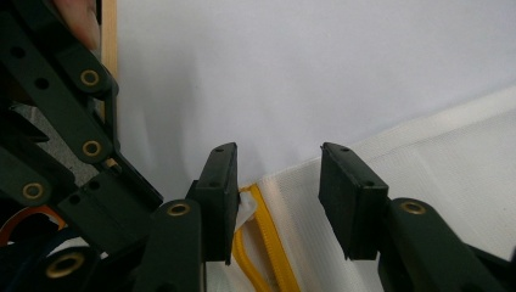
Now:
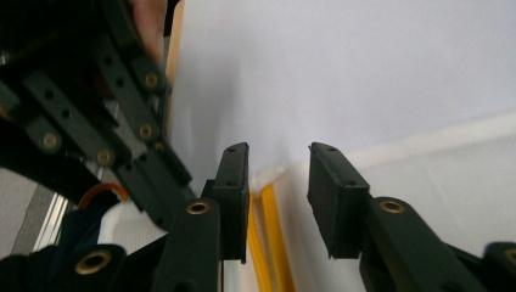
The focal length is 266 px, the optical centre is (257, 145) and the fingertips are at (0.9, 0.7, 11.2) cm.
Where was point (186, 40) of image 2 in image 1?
[125, 27]
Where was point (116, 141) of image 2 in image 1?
[47, 163]
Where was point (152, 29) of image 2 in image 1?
[79, 6]
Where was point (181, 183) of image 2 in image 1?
[151, 208]
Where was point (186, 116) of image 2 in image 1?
[138, 120]
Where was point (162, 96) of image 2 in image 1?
[108, 100]
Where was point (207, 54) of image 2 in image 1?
[154, 43]
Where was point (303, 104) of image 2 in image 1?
[277, 97]
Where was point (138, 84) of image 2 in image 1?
[70, 84]
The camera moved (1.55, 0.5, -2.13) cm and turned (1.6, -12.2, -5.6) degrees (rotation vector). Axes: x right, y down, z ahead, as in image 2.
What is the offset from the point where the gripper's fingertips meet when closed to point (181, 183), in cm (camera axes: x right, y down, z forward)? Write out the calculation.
Match in image 1: (151, 208)
Lens distortion: small
With the camera's turn undone = (151, 208) rotated by (-1.6, 12.2, 5.6) degrees = (206, 204)
Shift in x = 206 - 181 = 25 px
Pixels from centre = 206 - 257 = -51 px
Depth = (focal length · move right - pixels from centre · move ahead) / shift = (266 · 1.55 - (-51) · (-2.13)) / 25 = (412.3 - 108.63) / 25 = 303.67 / 25 = 12.1 cm
Right of the camera = (x - centre x) · depth / focal length = (181 - 257) · 12.1 / 266 = -3.5 cm
Down from the camera = (y - centre y) · depth / focal length = (183 - 145) · 12.1 / 266 = 1.7 cm
Offset = (right, down, depth) - fingertips = (-3.5, 1.7, 12.1) - (0.9, 0.7, 11.2) = (-4.4, 1.0, 0.9) cm
Would the fingertips close on that exact spot? maybe
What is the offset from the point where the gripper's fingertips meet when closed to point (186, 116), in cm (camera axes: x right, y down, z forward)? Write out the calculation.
Match in image 1: (138, 120)
Lens distortion: small
With the camera's turn undone = (138, 120) rotated by (-1.6, 12.2, 5.6) degrees = (203, 121)
Shift in x = 203 - 186 = 17 px
Pixels from centre = 203 - 257 = -54 px
Depth = (focal length · move right - pixels from centre · move ahead) / shift = (266 · 1.55 - (-54) · (-2.13)) / 17 = (412.3 - 115.02) / 17 = 297.28 / 17 = 17.5 cm
Right of the camera = (x - centre x) · depth / focal length = (186 - 257) · 17.5 / 266 = -4.7 cm
Down from the camera = (y - centre y) · depth / focal length = (116 - 145) · 17.5 / 266 = -1.9 cm
Offset = (right, down, depth) - fingertips = (-4.7, -1.9, 17.5) - (0.9, 0.7, 11.2) = (-5.6, -2.6, 6.3) cm
Would the fingertips close on that exact spot? no
